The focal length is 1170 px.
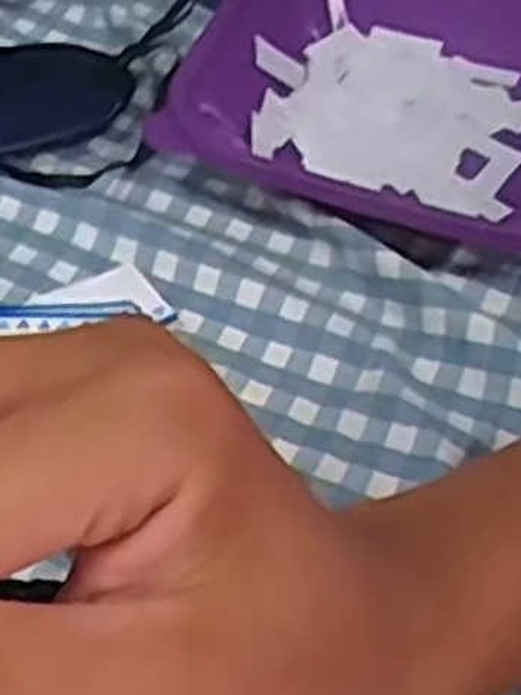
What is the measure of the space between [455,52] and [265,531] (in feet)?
1.24

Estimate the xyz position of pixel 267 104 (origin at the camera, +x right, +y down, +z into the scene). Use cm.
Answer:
(0.3, -10.5, 51.5)

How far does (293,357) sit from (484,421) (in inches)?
2.82

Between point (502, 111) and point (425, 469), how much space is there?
19.1 cm

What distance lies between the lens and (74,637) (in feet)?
0.61

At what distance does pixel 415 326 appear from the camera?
0.44 metres

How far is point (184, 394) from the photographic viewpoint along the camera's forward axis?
0.653ft

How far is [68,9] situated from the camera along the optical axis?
21.89 inches

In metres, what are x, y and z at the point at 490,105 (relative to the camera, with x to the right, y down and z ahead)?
(0.100, -0.105, 0.521)

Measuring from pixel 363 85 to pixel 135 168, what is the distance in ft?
0.37

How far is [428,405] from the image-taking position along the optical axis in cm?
41.6

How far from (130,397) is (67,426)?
0.46 inches

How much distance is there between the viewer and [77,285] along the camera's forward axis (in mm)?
450

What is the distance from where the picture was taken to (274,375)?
1.407ft

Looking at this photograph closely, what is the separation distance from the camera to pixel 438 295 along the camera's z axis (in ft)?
1.43

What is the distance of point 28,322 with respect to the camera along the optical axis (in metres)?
0.43

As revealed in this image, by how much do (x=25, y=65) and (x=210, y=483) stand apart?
36.8 cm

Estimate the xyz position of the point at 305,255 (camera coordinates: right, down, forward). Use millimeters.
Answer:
(18, -36, 467)
